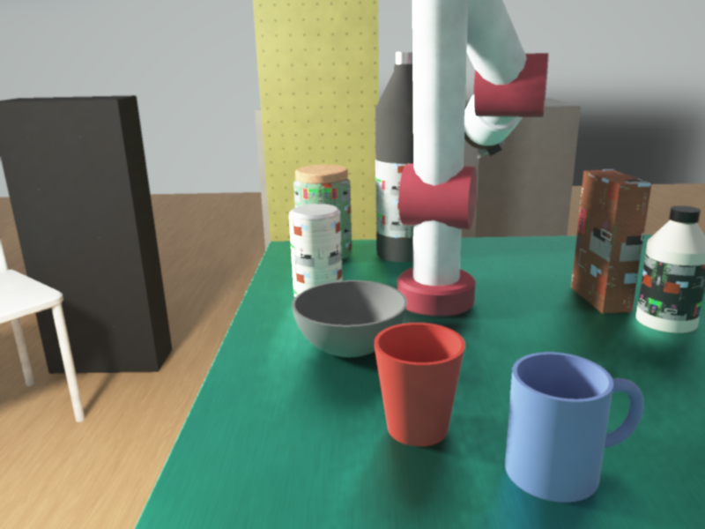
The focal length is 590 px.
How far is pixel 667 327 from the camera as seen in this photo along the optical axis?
26.90 inches

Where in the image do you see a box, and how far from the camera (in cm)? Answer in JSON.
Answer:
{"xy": [610, 239], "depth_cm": 70.6}

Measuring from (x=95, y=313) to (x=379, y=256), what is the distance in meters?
1.636

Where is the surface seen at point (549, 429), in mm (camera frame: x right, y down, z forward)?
(139, 116, 416)

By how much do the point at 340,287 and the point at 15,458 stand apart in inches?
64.05

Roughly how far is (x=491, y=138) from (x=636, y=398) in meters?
0.490

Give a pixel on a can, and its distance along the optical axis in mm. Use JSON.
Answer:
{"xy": [315, 245], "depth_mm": 750}

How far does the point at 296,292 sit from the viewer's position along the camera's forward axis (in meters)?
0.788

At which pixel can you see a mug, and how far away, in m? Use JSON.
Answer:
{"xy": [563, 428], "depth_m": 0.412}

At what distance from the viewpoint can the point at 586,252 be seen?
766mm

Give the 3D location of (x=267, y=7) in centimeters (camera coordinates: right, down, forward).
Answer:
(-26.3, -79.3, 182.3)

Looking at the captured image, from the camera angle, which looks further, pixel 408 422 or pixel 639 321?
pixel 639 321

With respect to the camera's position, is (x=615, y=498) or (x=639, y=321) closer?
(x=615, y=498)

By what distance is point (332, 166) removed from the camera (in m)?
0.944

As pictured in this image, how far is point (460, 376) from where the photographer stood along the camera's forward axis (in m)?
0.601

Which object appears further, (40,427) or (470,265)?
(40,427)

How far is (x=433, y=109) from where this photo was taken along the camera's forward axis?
66.1 centimetres

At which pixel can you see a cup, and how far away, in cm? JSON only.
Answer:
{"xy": [417, 383], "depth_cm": 46.7}

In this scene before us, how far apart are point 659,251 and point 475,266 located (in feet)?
0.937

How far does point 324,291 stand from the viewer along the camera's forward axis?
0.703 m

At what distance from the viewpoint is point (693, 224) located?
0.660 meters
